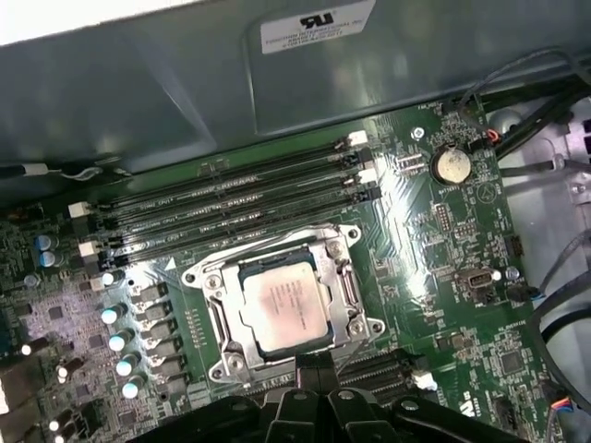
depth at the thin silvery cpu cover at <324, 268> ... 201mm
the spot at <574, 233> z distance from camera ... 234mm
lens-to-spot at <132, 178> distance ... 200mm
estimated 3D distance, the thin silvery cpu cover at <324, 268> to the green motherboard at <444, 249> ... 73mm
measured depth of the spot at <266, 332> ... 198mm
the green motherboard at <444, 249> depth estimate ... 214mm
